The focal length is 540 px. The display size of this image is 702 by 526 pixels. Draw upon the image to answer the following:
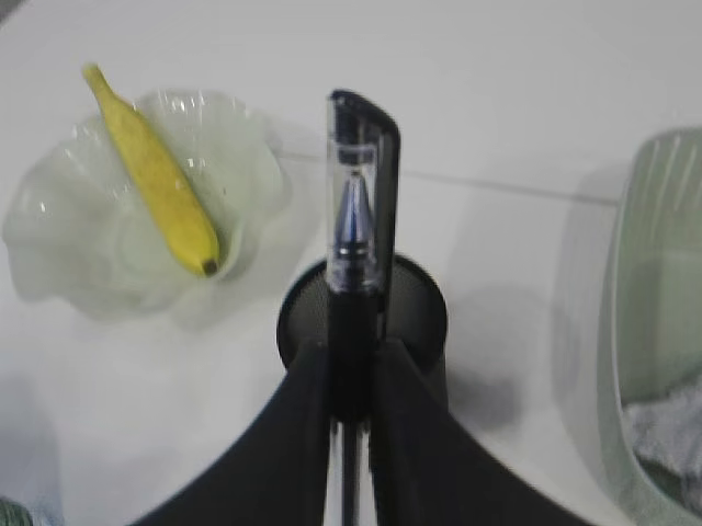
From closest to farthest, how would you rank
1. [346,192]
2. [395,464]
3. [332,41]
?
[395,464] → [346,192] → [332,41]

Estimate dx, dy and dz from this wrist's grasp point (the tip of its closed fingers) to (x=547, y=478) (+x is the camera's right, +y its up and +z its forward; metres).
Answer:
(0.108, -0.105, 0.177)

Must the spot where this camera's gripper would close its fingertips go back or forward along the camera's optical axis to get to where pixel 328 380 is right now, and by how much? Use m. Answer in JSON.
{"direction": "back", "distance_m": 0.023}

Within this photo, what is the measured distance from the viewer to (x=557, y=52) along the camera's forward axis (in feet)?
1.659

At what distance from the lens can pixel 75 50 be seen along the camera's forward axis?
0.662m

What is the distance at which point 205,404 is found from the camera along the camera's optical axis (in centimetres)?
36.1

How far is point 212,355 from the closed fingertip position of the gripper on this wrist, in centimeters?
28.5

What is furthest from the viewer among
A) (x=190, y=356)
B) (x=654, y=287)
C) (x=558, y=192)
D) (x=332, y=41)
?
(x=332, y=41)

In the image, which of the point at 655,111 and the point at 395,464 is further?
the point at 655,111

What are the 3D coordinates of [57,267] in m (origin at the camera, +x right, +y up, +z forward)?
(-0.226, -0.020, 0.415)

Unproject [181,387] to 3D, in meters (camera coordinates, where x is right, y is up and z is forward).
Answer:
(-0.118, -0.100, 0.372)

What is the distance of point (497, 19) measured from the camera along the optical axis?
1.808 ft

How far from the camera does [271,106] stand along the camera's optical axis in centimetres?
53.5

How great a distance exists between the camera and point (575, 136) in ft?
1.452

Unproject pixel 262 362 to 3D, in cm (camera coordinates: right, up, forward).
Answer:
(-6.2, -8.3, 37.1)

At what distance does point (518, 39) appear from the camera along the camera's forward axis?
52.6 centimetres

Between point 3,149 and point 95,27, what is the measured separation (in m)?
0.215

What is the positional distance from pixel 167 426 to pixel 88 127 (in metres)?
0.273

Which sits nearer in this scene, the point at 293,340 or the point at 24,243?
the point at 293,340

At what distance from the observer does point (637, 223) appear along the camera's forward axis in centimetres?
34.1

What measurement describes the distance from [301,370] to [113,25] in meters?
0.715

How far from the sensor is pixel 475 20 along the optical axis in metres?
0.556

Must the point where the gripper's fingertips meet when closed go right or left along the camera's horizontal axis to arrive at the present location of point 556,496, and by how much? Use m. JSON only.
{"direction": "right", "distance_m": 0.111}

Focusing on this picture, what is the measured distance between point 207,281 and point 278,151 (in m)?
0.163

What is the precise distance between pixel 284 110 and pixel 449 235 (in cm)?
22.3

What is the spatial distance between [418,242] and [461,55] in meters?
0.226
